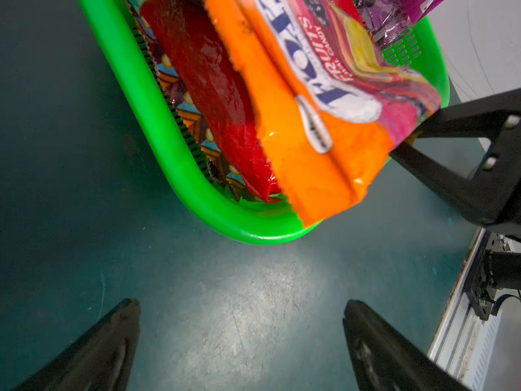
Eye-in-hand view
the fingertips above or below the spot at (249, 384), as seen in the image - above
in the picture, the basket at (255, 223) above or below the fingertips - above
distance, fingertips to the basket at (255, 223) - 4.2 centimeters
